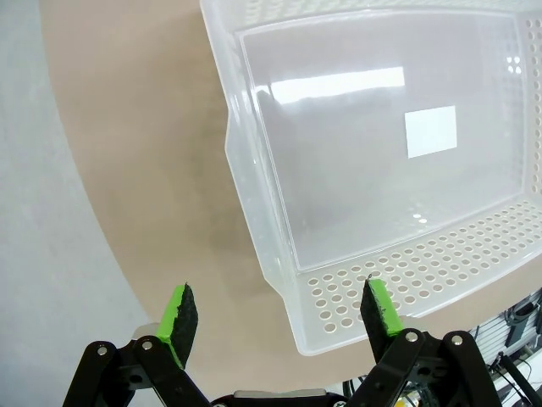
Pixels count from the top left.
Say whether the spot at (x=355, y=153) is located less than 10 centimeters from the camera that shot this. True or false? Answer: false
Say whether the spot at (x=202, y=52) is located less than 7 centimeters from the camera that shot this. True or false? Answer: false
Say whether the spot at (x=181, y=114) is located less than 29 centimeters from the camera that shot this. True or false? Answer: true
